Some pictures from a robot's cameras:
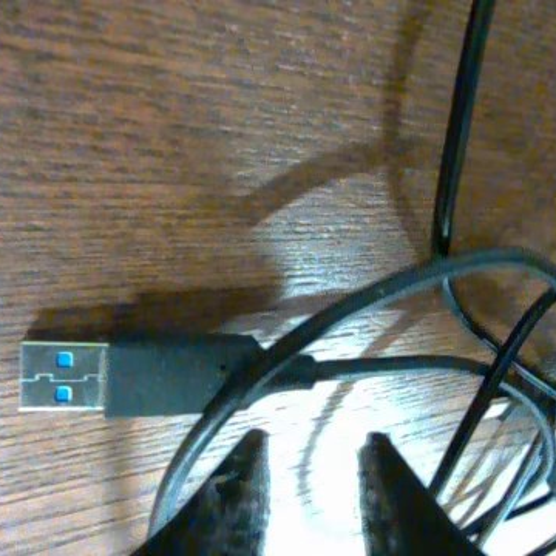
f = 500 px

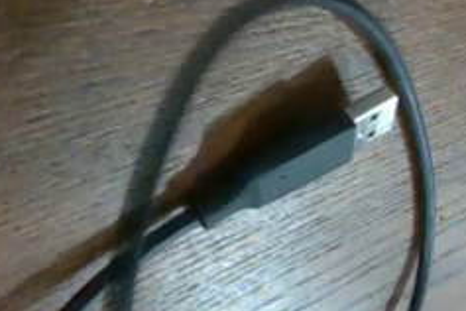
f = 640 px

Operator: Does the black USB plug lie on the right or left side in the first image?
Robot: Left
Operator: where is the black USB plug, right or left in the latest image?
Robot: Right
